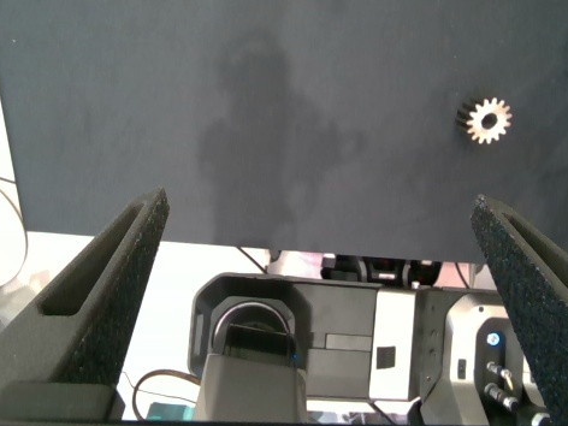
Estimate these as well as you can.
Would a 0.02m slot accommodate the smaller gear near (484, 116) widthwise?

No.

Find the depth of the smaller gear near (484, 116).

0.368m.

